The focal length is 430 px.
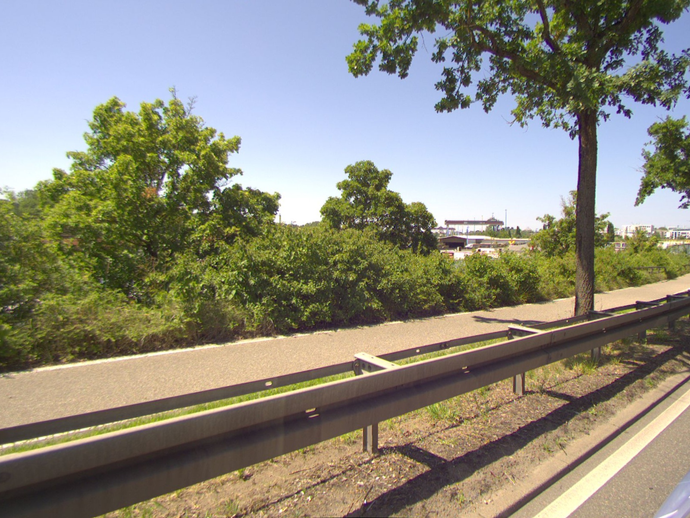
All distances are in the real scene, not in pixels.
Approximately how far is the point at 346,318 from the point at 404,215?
380 inches

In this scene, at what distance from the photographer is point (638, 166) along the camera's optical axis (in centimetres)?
1668

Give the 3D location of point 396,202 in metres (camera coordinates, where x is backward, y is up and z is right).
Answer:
(-15.28, 1.94, 1.84)

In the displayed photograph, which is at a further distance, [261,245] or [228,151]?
[228,151]

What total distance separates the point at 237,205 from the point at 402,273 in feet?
12.1

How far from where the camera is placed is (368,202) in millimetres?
16535

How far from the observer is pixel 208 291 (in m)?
7.03

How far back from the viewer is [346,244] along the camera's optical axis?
8.02 meters

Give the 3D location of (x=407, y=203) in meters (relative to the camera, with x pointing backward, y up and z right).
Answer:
(-18.67, 2.32, 2.76)

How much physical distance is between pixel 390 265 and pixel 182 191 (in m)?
4.30

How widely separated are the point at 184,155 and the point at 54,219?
7.61 feet

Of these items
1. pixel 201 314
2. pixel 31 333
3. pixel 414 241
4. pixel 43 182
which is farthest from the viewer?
pixel 414 241

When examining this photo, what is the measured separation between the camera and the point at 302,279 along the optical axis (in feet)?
23.9

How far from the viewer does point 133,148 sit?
7731 mm

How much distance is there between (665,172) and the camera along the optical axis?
14323 millimetres

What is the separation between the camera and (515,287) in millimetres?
11003

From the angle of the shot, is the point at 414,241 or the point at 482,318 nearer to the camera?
the point at 482,318

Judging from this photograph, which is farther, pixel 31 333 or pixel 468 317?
pixel 468 317

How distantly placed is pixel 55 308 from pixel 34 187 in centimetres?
424

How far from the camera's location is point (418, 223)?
714 inches

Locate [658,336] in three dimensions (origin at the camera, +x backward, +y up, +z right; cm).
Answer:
(-680, -122, 513)

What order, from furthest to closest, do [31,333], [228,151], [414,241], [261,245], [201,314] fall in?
[414,241], [228,151], [261,245], [201,314], [31,333]

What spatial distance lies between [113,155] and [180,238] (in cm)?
235
